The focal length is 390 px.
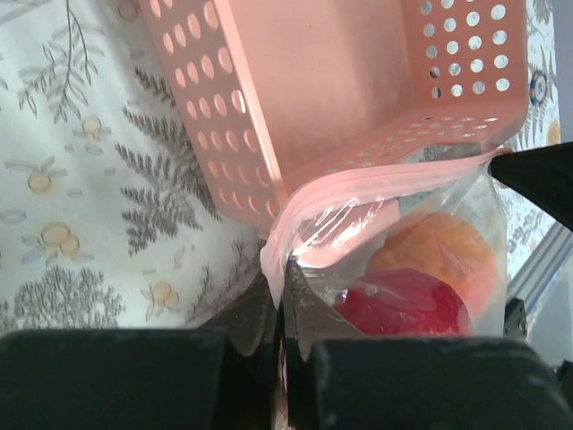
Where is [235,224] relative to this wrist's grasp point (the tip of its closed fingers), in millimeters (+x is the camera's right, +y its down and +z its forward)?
(-28, -15, 80)

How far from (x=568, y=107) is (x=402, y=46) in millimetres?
360

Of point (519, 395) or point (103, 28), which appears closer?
point (519, 395)

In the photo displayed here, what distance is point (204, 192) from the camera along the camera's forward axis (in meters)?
0.21

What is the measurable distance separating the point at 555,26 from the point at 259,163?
51.7 centimetres

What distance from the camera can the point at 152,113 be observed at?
0.19 metres

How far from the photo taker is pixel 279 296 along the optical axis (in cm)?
10.5

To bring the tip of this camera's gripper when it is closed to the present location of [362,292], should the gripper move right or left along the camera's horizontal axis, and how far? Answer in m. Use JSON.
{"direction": "right", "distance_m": 0.038}

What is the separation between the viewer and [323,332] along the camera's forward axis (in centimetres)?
8.0

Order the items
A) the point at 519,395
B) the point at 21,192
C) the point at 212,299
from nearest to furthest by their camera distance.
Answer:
the point at 519,395 → the point at 21,192 → the point at 212,299

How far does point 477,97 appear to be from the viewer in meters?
0.27

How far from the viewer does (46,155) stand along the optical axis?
0.17 metres

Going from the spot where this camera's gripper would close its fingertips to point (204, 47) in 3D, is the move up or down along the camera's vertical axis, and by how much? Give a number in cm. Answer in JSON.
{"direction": "up", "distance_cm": 8.2}

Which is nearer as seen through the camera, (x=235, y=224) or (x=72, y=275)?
(x=72, y=275)

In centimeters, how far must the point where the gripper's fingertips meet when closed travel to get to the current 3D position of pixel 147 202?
8.8

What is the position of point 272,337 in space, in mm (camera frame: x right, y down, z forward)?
(-3, 25, 78)

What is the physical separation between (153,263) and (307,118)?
12.8 cm

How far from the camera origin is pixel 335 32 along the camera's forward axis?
25.1cm

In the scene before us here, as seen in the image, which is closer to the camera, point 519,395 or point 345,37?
point 519,395

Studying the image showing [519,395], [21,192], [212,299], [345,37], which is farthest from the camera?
[345,37]

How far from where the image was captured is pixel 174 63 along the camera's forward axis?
0.557 feet

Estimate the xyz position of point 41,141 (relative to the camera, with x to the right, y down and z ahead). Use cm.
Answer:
(-10.6, -3.2, 16.6)

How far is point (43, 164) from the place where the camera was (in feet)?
0.55

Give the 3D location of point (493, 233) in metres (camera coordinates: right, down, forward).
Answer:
(0.142, 0.013, 0.262)

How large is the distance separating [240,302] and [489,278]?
0.644ft

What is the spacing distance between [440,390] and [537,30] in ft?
1.72

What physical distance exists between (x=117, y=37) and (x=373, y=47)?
173mm
